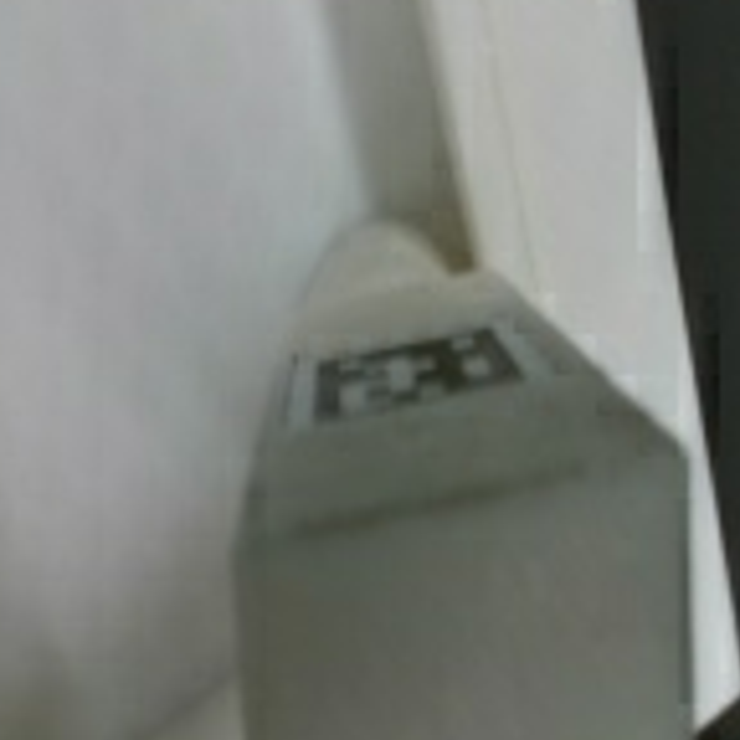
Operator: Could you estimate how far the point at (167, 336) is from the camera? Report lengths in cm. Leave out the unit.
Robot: 14.6
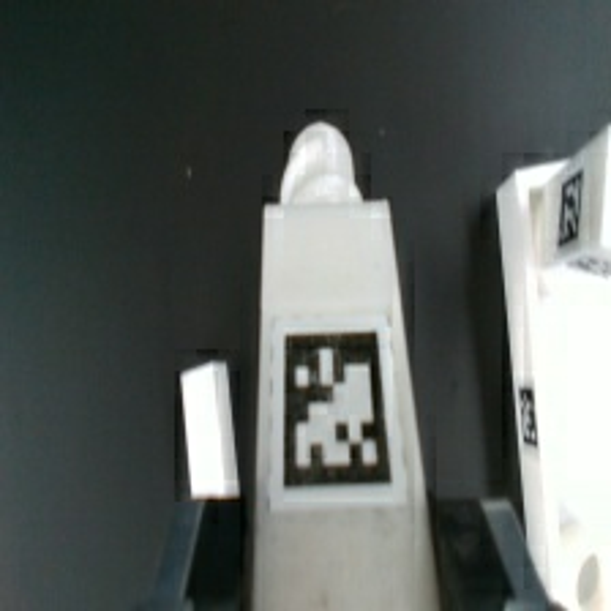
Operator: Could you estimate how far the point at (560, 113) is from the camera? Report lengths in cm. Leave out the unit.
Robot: 27.6
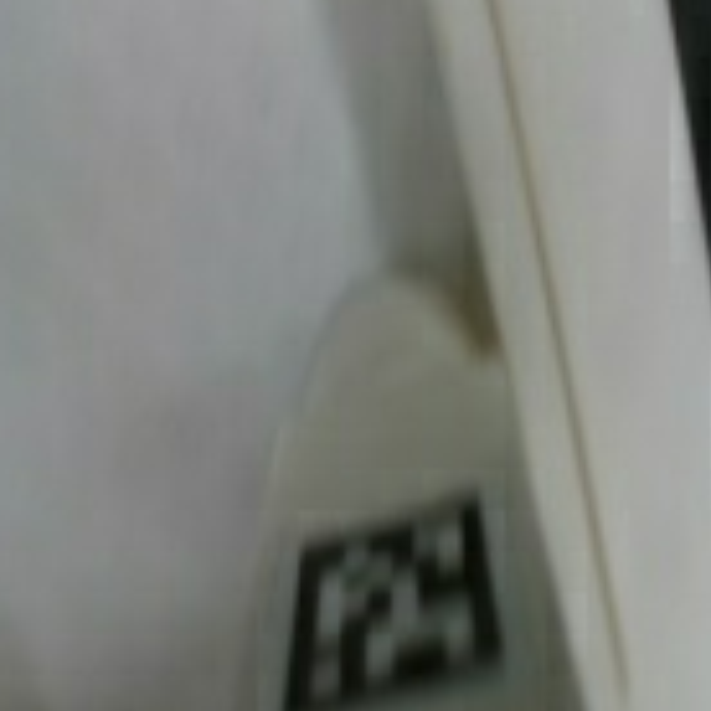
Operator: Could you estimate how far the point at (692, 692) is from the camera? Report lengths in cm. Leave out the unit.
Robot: 12.7
